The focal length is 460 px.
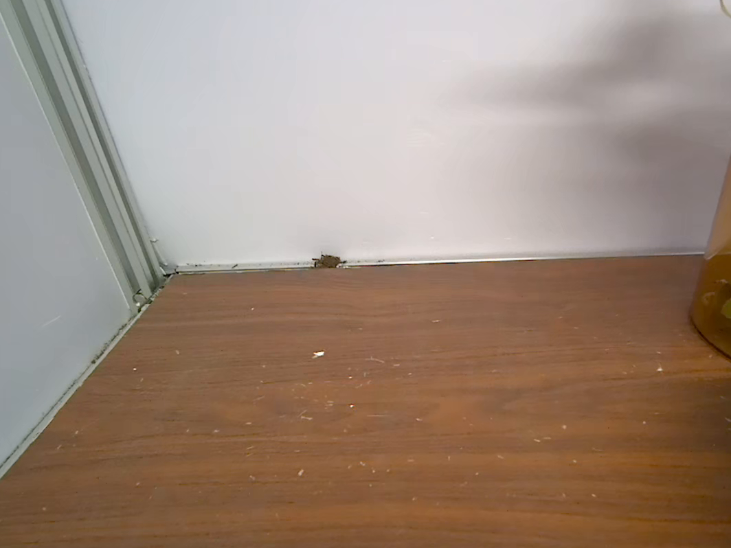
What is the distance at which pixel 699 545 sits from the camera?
17.8 cm

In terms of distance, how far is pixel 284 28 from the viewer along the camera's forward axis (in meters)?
0.41

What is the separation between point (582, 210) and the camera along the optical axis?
44.6 cm

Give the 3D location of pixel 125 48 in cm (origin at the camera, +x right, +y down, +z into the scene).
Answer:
(-18.8, -16.5, 43.2)

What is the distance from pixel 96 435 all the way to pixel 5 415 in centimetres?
8.2

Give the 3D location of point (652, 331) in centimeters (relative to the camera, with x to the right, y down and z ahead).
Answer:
(21.7, 4.0, 32.0)

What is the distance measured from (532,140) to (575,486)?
30.8 centimetres

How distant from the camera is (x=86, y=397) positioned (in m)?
0.34

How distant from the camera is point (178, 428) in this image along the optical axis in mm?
292

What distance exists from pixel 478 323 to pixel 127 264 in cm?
32.6

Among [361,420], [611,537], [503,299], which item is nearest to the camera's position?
[611,537]

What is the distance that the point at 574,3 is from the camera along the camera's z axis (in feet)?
1.23

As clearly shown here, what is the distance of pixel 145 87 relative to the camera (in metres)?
0.44

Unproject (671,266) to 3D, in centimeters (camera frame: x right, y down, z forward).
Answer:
(28.5, -0.7, 40.0)

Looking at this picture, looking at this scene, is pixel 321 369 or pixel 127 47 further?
pixel 127 47

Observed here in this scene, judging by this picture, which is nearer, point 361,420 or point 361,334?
point 361,420

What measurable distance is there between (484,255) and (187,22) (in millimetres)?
315

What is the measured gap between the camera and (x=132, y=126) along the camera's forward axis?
0.46 meters

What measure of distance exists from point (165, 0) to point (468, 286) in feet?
1.04

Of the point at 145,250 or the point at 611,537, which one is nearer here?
the point at 611,537

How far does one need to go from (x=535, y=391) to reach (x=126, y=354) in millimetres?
305

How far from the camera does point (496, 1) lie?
383mm

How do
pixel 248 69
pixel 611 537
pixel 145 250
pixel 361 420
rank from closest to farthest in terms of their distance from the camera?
pixel 611 537, pixel 361 420, pixel 248 69, pixel 145 250
